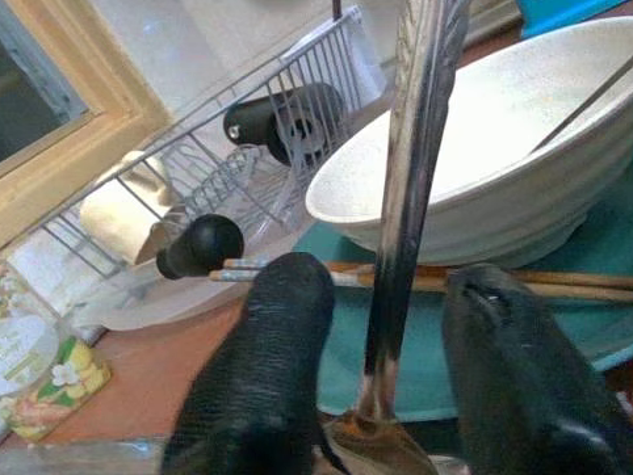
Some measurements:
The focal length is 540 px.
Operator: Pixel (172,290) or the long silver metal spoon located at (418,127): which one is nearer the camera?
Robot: the long silver metal spoon located at (418,127)
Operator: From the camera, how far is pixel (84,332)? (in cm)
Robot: around 51.7 cm
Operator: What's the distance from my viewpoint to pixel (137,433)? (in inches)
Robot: around 12.9 in
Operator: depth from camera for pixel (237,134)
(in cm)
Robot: around 62.1 cm
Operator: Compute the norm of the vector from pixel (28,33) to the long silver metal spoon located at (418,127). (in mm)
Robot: around 742 mm
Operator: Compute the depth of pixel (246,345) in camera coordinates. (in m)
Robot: around 0.069 m
